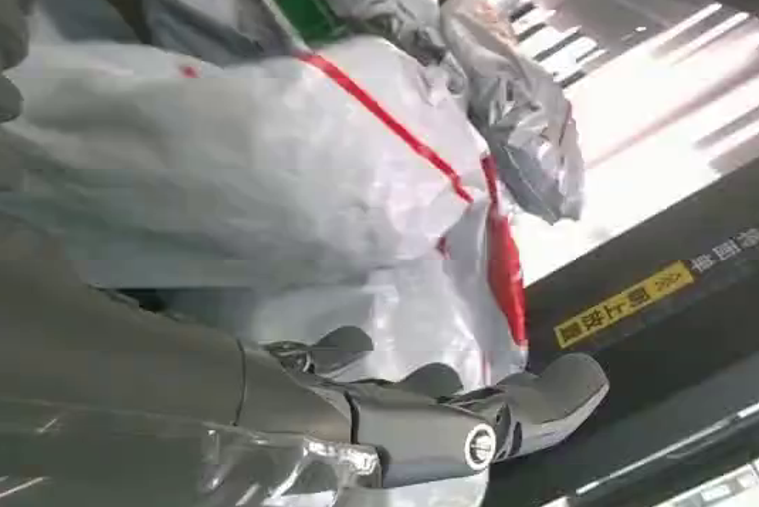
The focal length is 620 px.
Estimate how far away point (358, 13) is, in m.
0.496
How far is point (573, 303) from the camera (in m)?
0.405
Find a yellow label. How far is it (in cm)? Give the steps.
Position in the image: (671, 279)
Endpoints: (557, 339), (689, 269)
Span in pixels = √((689 - 557)² + (339 - 269)²) = 149 px
True span ≈ 9.1 cm
Distance from the camera = focal length × true span / span in pixels = 620 × 9.1 / 149 = 37.9 cm
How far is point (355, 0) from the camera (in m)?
0.499
